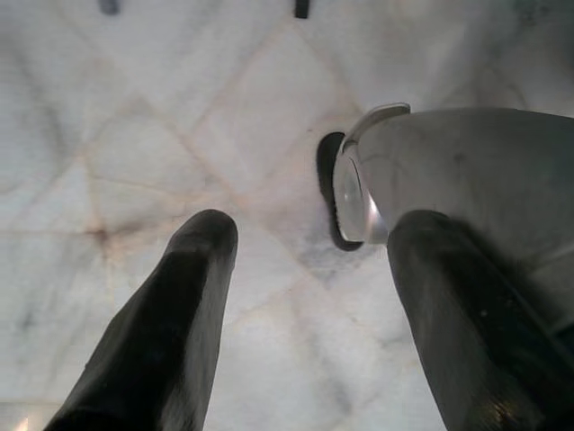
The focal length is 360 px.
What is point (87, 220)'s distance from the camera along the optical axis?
0.63 m

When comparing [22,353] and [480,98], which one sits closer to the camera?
[480,98]

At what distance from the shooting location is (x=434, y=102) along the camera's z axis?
587 millimetres

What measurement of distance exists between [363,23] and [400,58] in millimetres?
82

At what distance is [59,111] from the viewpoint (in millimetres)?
597

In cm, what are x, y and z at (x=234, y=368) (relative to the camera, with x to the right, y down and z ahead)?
(-9.5, 27.6, 64.9)

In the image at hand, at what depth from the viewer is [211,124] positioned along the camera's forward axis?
59.7 cm

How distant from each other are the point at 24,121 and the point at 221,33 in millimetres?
362

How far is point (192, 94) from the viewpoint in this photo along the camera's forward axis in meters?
0.59

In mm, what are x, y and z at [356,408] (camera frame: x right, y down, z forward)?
(127, 351, 651)

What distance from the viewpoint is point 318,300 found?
2.070 feet

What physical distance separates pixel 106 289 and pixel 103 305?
3.2cm

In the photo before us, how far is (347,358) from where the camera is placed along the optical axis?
0.64 meters

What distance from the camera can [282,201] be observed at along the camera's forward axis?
611 mm

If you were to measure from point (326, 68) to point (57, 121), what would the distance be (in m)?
0.46

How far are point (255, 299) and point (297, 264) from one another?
97 mm

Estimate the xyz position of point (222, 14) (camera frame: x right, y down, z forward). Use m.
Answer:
(-0.103, -0.321, 0.573)

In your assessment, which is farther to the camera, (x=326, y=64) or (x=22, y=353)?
(x=22, y=353)

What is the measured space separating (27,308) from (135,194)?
0.30m

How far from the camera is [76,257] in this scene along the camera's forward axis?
2.092ft
